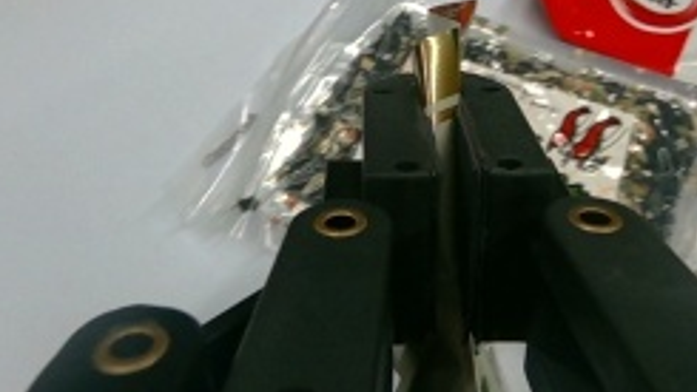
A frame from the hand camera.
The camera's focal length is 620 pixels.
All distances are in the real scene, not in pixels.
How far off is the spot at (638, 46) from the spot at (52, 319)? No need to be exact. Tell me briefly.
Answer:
33cm or so.
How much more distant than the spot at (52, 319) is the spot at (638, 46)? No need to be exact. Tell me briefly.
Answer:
7cm farther.
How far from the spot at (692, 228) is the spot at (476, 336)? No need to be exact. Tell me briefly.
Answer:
It comes to 23cm.
